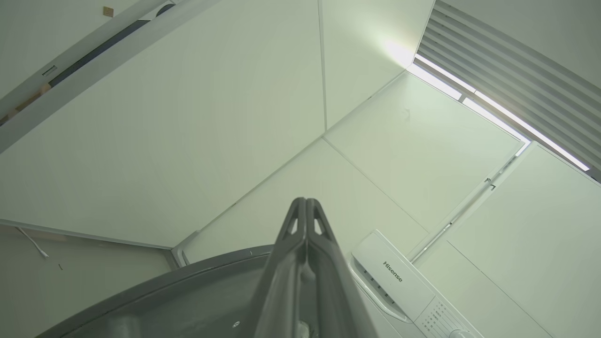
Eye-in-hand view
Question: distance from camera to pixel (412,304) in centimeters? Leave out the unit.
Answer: 40.5

